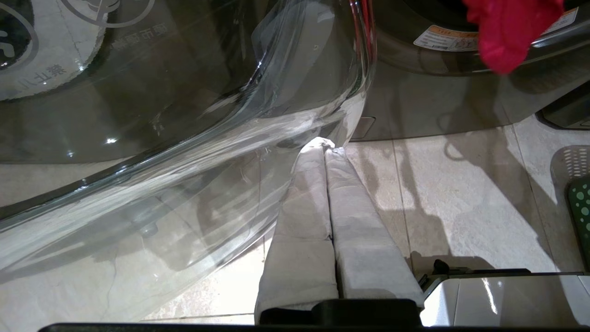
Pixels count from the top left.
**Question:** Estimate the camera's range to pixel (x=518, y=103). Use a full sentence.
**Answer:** Along the camera's viewing axis, pixel (x=518, y=103) is 65.1 cm out.

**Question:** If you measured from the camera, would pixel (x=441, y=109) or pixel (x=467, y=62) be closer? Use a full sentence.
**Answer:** Out of pixel (x=441, y=109) and pixel (x=467, y=62), closest to the camera is pixel (x=467, y=62).

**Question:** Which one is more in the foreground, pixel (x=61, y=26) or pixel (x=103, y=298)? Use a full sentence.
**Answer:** Of pixel (x=61, y=26) and pixel (x=103, y=298), the one in front from the camera's view is pixel (x=61, y=26).

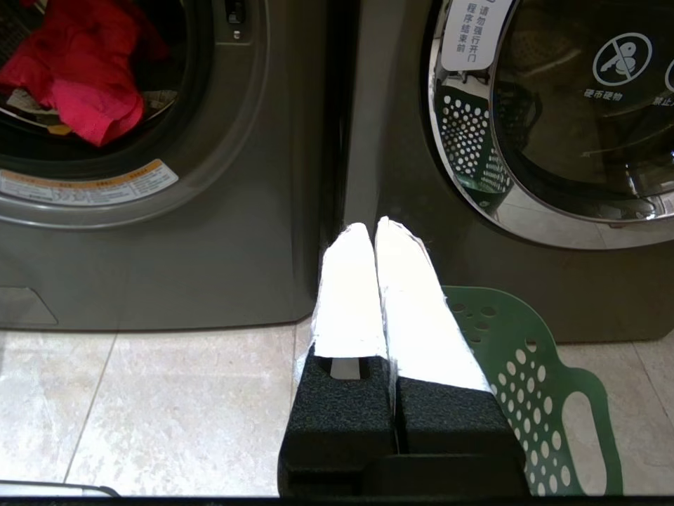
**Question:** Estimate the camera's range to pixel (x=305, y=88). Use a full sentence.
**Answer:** Along the camera's viewing axis, pixel (x=305, y=88) is 52.8 cm out.

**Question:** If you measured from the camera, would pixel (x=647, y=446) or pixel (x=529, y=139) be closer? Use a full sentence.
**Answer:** Out of pixel (x=647, y=446) and pixel (x=529, y=139), closest to the camera is pixel (x=529, y=139).

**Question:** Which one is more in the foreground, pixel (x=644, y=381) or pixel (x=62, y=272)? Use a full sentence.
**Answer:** Of pixel (x=644, y=381) and pixel (x=62, y=272), the one in front from the camera's view is pixel (x=62, y=272).

